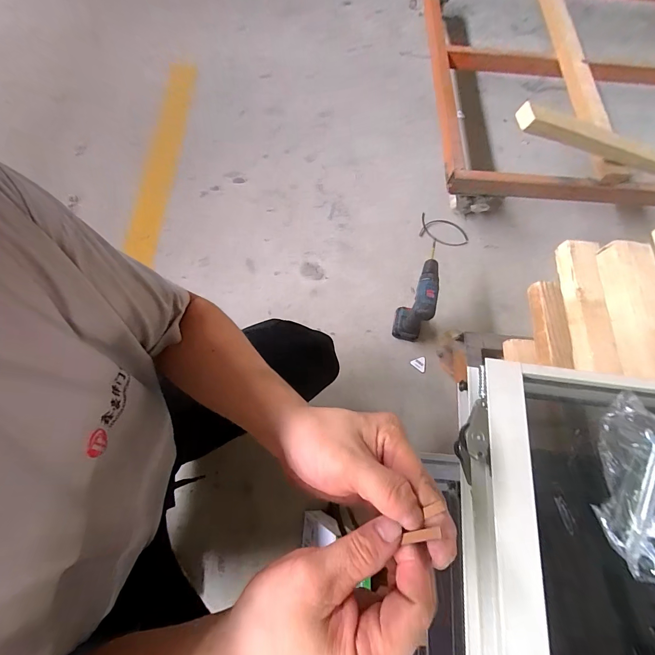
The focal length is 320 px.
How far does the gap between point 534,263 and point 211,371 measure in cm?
106.2

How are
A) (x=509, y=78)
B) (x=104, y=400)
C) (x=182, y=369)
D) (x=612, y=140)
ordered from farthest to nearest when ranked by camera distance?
(x=509, y=78) → (x=612, y=140) → (x=182, y=369) → (x=104, y=400)

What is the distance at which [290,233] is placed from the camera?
102.9cm

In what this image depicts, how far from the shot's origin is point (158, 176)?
54.91 inches

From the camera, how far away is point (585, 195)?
0.945m

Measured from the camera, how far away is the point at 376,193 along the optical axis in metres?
1.086

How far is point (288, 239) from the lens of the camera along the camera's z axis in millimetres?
1021

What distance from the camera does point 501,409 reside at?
0.945 feet

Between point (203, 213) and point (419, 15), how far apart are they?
1.346m

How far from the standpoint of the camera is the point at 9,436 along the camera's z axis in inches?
7.58

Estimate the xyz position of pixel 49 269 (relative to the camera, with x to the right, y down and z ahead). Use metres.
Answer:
(-0.187, -0.039, 0.216)

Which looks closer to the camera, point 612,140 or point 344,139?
point 612,140

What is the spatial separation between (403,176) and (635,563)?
1.142 metres

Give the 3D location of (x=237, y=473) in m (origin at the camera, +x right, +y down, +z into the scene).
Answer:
(-0.223, 0.362, 0.793)

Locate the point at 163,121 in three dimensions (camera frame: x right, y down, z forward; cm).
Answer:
(-64.6, -81.1, 126.2)

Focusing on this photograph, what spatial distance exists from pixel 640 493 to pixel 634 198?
1.063 metres

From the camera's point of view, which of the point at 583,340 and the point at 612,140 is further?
the point at 612,140

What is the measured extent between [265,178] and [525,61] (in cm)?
103.8

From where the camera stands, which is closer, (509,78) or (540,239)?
(540,239)

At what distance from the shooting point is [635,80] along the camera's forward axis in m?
1.130

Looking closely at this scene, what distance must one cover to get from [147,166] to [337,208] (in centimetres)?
91.0

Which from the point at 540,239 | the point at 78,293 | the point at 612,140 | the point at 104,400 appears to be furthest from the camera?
the point at 540,239

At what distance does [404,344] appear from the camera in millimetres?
918
